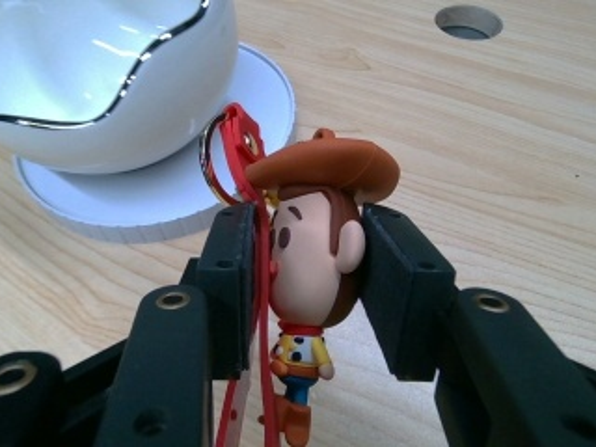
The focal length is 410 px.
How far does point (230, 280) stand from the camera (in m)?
0.07

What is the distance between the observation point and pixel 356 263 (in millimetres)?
91

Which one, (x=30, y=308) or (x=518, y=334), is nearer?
(x=518, y=334)

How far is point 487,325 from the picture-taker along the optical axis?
0.07 m

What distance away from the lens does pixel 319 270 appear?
0.298 ft

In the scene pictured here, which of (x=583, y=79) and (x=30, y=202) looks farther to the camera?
(x=583, y=79)

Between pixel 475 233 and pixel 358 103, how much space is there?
0.368ft

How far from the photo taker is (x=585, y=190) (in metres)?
0.23

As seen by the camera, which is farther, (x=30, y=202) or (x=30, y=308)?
(x=30, y=202)

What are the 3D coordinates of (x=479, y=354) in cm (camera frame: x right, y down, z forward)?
(2.7, 2.0, 6.2)

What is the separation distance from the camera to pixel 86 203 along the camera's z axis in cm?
20.3

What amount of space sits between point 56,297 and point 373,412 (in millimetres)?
154

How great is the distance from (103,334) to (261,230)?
0.390 feet

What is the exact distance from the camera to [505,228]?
0.21 meters

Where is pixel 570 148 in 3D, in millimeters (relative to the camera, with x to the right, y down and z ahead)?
(158, -44, 243)

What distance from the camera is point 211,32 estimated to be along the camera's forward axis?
0.543ft

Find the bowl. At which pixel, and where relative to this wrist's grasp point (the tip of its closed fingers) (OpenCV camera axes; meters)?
(77, 71), offset (-0.130, -0.094, 0.112)

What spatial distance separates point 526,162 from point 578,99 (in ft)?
0.24
